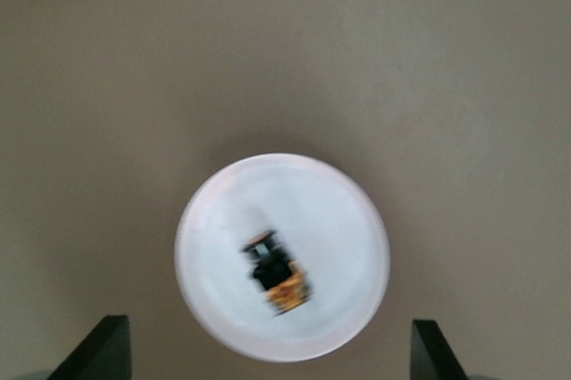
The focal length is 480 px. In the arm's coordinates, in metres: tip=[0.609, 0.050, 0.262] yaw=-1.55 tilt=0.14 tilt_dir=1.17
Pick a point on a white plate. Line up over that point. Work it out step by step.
White plate: pixel (326, 222)
Going straight down, the gripper lands at: (329, 207)
Offset right in the picture ≈ -0.003 m
Offset up in the picture ≈ -0.014 m
Picture right, in the arm's axes = (cos(yaw), sin(yaw)) = (cos(-1.55), sin(-1.55)) = (0.021, -1.000)
Picture up, in the arm's axes = (-sin(yaw), cos(yaw)) = (1.000, 0.021)
Move = offset right × picture right + offset up × picture up = -0.003 × (0.021, -1.000) + (-0.014) × (1.000, 0.021) = (-0.014, 0.003) m
Goal = tip + move = (0.609, 0.050) + (-0.014, 0.003) = (0.595, 0.053) m
Length of the move = √((-0.014)² + 0.003²) = 0.014 m
Lined up before moving (within 0.02 m)? 0.014 < 0.02, so yes
